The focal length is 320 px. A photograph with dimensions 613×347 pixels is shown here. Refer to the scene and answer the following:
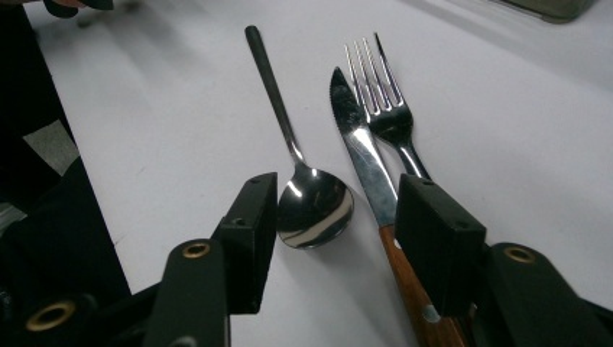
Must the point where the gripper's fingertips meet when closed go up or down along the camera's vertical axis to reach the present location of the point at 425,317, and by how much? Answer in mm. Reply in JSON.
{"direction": "down", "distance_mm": 41}

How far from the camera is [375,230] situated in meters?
0.14

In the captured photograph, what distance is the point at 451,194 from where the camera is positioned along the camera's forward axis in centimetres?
13.9

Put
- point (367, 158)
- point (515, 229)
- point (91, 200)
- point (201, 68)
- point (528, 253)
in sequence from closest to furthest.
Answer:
1. point (528, 253)
2. point (515, 229)
3. point (367, 158)
4. point (201, 68)
5. point (91, 200)

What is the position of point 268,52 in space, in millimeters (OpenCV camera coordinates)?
(-27, -84, 220)

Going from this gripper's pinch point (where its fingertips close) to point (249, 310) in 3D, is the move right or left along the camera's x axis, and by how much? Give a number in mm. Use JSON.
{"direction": "left", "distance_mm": 21}

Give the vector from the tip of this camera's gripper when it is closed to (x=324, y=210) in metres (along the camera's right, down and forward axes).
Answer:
(-0.001, 0.009, 0.023)

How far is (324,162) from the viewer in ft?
0.54

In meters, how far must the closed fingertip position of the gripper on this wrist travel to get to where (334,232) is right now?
0.03

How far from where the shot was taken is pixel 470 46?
0.584 feet

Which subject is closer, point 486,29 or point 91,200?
point 486,29

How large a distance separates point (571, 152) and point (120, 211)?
228mm

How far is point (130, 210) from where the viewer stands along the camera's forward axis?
17.9 centimetres

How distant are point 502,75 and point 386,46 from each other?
0.07m

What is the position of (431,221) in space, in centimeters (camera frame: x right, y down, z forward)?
(3.1, 1.2, 7.8)

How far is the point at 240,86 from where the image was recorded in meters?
0.21

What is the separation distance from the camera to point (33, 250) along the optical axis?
0.838ft

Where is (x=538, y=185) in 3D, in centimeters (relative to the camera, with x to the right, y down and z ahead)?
(9.8, 0.5, 13.2)

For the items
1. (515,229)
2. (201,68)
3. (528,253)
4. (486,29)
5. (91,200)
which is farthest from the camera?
(91,200)

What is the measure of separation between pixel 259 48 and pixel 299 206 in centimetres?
13.8

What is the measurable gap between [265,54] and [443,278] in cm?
19.1

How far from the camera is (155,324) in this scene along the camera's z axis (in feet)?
0.16

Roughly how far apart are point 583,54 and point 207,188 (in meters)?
0.21

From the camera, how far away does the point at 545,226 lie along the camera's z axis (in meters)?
0.12

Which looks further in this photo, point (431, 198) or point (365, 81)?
point (365, 81)

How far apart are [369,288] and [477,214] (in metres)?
0.06

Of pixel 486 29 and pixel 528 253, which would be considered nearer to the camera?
pixel 528 253
